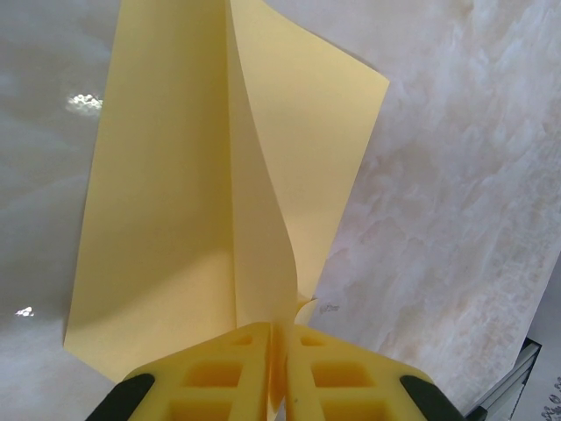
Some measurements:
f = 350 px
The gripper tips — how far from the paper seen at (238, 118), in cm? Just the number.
6.6
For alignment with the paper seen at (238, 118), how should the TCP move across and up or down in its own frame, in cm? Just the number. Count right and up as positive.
(-1.2, 5.1)
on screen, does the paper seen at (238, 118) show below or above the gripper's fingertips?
above
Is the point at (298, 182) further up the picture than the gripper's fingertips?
yes
